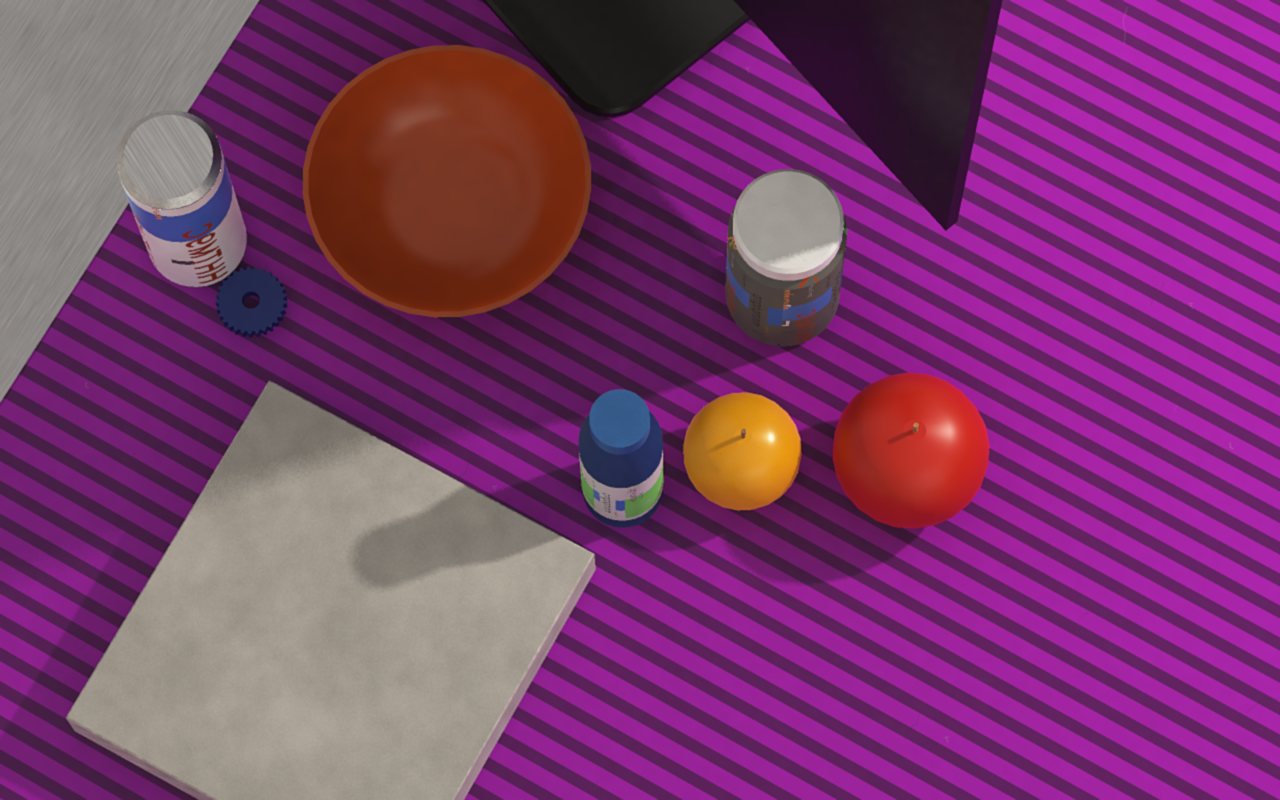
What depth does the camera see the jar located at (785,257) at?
2.05 m

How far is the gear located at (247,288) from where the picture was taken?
2.17 m

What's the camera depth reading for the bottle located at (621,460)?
2.03 m

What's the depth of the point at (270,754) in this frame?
2.07 m

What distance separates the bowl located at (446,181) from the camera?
2.19 m

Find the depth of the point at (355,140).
2.18 m

